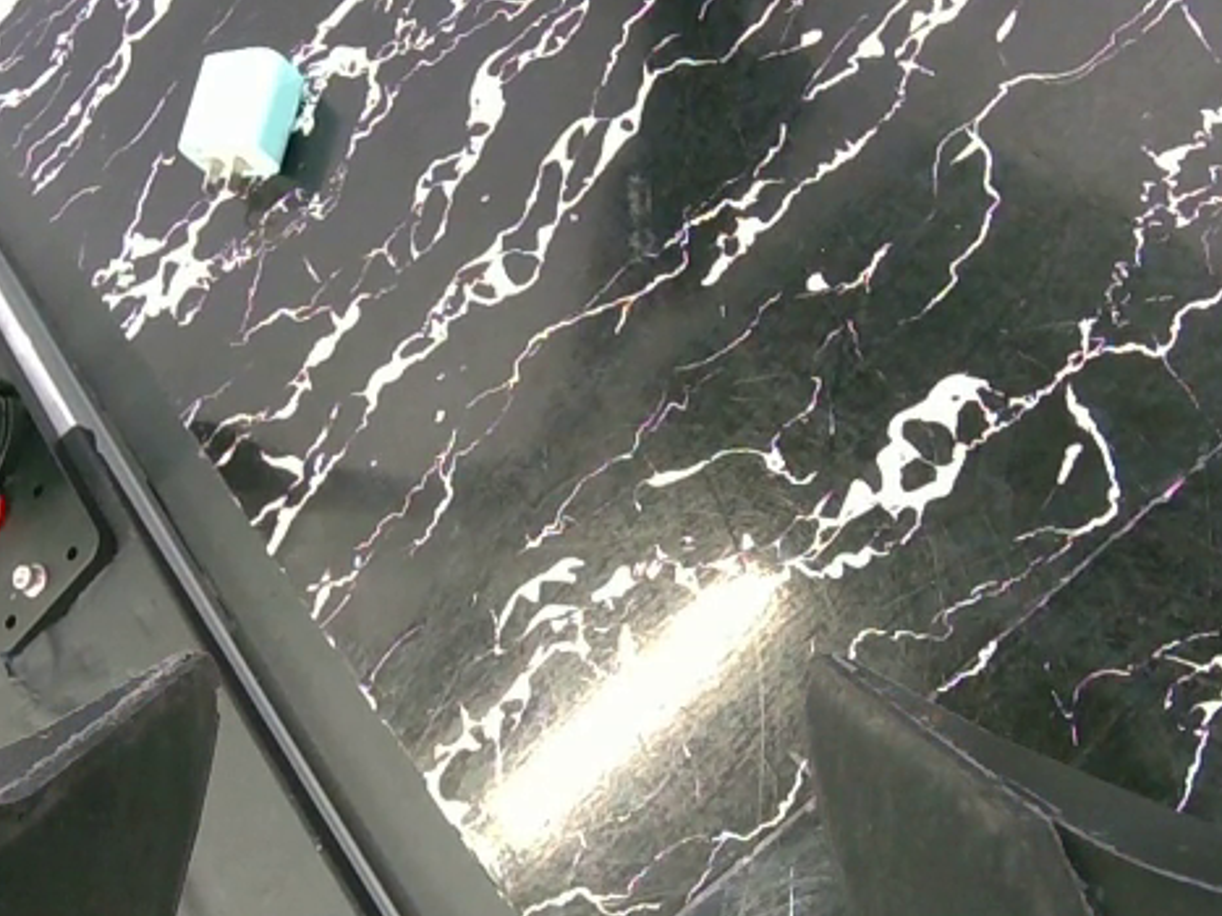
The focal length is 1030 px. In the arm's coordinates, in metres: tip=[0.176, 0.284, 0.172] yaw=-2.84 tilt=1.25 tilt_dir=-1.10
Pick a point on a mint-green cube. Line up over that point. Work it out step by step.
Mint-green cube: pixel (247, 111)
Going straight down, the gripper lands at: (763, 790)
Gap right in the picture ≈ -0.177 m
Gap up in the picture ≈ 0.273 m
Picture right, in the arm's axes = (cos(yaw), sin(yaw)) = (cos(-2.84), sin(-2.84)) = (-0.955, -0.297)
Picture up, in the arm's axes = (-sin(yaw), cos(yaw)) = (0.297, -0.955)
Move = gap right · picture right + gap up · picture up = -0.177 · (-0.955, -0.297) + 0.273 · (0.297, -0.955) = (0.250, -0.208) m
Goal = tip + move = (0.176, 0.284) + (0.250, -0.208) = (0.426, 0.076) m
Distance to move = √(0.250² + (-0.208)²) = 0.325 m
Lined up to begin with (within 0.02 m)? 0.325 ≥ 0.02, so no
